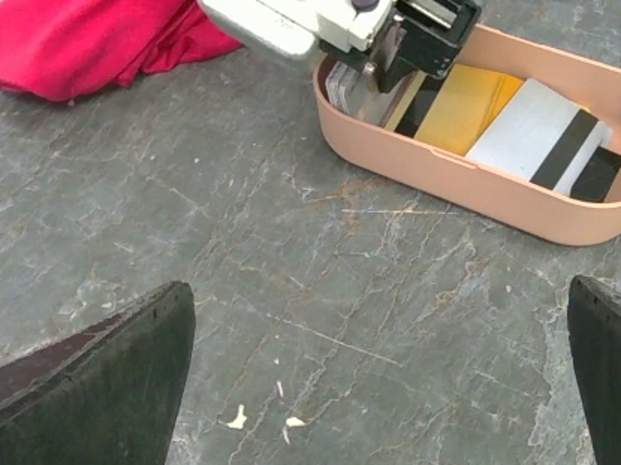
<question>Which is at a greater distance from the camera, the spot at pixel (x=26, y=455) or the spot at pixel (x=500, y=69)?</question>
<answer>That would be the spot at pixel (x=500, y=69).</answer>
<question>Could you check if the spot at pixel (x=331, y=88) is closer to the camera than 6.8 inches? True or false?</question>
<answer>False</answer>
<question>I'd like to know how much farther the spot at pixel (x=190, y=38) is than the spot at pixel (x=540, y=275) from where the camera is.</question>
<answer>Close to 3.8 inches.</answer>
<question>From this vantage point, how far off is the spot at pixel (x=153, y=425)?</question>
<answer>Roughly 5.0 inches from the viewpoint.</answer>
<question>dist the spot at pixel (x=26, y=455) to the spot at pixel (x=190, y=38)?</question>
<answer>The distance is about 14.5 inches.</answer>
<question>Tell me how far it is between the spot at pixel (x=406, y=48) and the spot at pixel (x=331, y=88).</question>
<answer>Around 3.3 inches, point to point.</answer>
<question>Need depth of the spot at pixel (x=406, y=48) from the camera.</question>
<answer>The spot at pixel (x=406, y=48) sits about 9.9 inches away.</answer>
